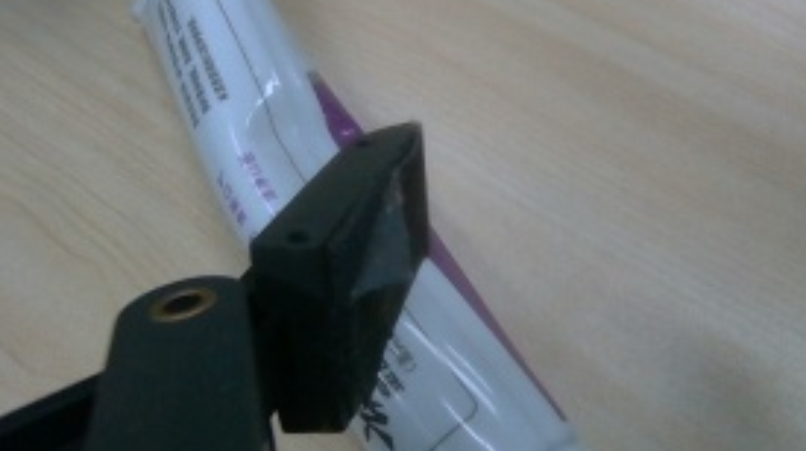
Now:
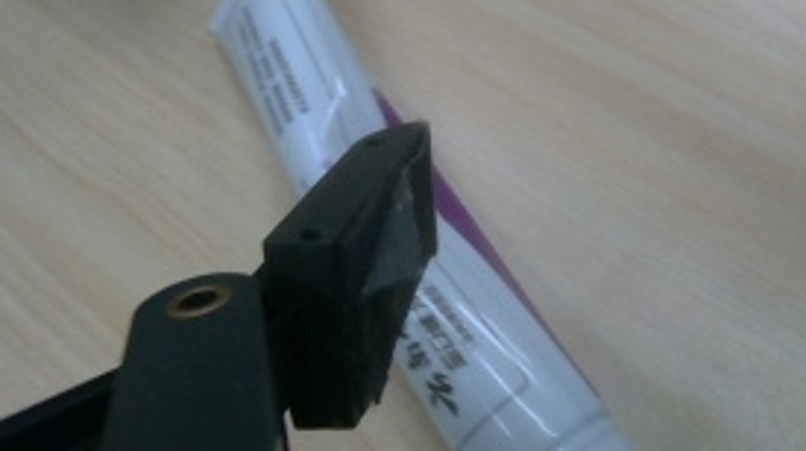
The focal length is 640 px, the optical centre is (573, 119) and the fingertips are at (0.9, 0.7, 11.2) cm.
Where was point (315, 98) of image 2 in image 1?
[237, 83]
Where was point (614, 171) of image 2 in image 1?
[585, 156]
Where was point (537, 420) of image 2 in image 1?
[491, 450]
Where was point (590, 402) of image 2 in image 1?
[554, 428]
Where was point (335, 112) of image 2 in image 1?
[264, 100]
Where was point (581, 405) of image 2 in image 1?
[543, 433]
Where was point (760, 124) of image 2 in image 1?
[748, 99]
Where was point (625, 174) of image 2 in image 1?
[598, 159]
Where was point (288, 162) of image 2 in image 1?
[205, 155]
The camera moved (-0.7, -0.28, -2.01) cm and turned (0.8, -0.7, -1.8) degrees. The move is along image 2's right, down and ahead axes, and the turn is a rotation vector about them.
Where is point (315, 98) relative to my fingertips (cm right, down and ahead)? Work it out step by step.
Same point in image 1: (237, 83)
Lens distortion: small
Corrected for the turn = (237, 83) rotated by (-0.8, 0.7, 1.8) degrees = (248, 82)
Disparity in x = 248 - 315 = -67 px
Pixels from centre = 248 - 573 = -325 px
Depth = (focal length * move right - pixels from centre * move ahead) / disparity = (640 * (-0.7) - (-325) * (-2.01)) / (-67) = (-448 - 653.25) / (-67) = -1101.25 / (-67) = 16.4 cm
Right of the camera = (x - centre x) * depth / focal length = (315 - 573) * 16.4 / 640 = -6.6 cm
Down from the camera = (y - centre y) * depth / focal length = (98 - 119) * 16.4 / 640 = -0.5 cm
Offset = (right, down, depth) - fingertips = (-6.6, -0.5, 16.4) - (0.9, 0.7, 11.2) = (-7.5, -1.2, 5.2) cm
Between the fingers? no
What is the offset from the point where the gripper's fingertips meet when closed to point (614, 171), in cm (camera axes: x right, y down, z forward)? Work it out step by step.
Same point in image 1: (585, 156)
Lens distortion: small
Corrected for the turn = (585, 156) rotated by (-0.8, 0.7, 1.8) degrees = (592, 165)
Disparity in x = 592 - 614 = -22 px
Pixels from centre = 592 - 573 = 19 px
Depth = (focal length * move right - pixels from centre * move ahead) / disparity = (640 * (-0.7) - 19 * (-2.01)) / (-22) = (-448 - (-38.19)) / (-22) = -409.81 / (-22) = 18.6 cm
Right of the camera = (x - centre x) * depth / focal length = (614 - 573) * 18.6 / 640 = 1.2 cm
Down from the camera = (y - centre y) * depth / focal length = (171 - 119) * 18.6 / 640 = 1.5 cm
Offset = (right, down, depth) - fingertips = (1.2, 1.5, 18.6) - (0.9, 0.7, 11.2) = (0.3, 0.8, 7.4) cm
Between the fingers? no
